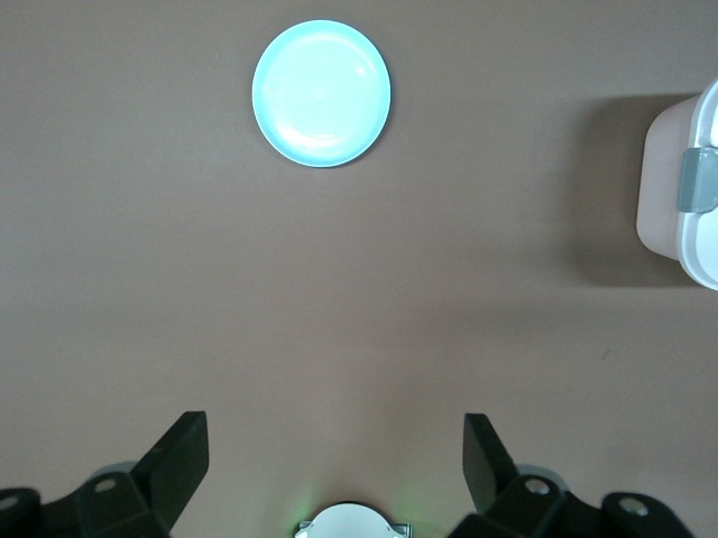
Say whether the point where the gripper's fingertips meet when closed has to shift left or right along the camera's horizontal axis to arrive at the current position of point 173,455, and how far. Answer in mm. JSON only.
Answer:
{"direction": "left", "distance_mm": 44}

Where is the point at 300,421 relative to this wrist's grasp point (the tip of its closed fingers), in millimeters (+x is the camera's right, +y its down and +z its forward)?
(-89, 173, 525)

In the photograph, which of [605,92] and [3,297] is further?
[3,297]

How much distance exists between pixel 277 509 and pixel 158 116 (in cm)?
64.5

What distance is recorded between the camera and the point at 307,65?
1.903 feet

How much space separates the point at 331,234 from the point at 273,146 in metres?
0.146

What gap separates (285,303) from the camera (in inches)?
25.68

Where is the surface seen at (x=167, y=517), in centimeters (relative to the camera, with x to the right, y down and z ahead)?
(-5.8, 7.2, 12.8)

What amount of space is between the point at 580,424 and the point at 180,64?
787 mm

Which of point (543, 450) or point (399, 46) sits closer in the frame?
point (399, 46)

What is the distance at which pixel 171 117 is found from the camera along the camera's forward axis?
23.99 inches

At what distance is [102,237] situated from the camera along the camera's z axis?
0.649 metres

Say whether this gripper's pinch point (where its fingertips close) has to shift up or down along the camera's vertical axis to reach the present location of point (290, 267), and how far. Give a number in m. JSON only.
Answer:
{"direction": "up", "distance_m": 0.072}

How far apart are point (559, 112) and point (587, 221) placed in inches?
6.05

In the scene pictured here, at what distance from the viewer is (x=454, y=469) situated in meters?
0.689

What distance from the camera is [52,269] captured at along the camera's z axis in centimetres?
66.3

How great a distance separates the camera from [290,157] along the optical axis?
59.6cm

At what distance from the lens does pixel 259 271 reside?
2.117 feet

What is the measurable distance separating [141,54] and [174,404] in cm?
52.3

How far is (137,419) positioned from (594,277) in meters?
0.742

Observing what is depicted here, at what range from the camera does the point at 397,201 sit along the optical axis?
614mm

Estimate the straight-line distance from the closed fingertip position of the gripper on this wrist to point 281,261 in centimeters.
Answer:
49.5

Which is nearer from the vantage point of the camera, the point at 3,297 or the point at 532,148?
the point at 532,148

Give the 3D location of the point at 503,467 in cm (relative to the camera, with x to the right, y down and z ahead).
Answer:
(3.8, 5.2, 11.6)

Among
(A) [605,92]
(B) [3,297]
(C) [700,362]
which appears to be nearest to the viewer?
(A) [605,92]

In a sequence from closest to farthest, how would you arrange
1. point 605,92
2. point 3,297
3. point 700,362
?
1. point 605,92
2. point 700,362
3. point 3,297

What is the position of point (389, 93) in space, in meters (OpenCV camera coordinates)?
(0.036, -0.239, 0.574)
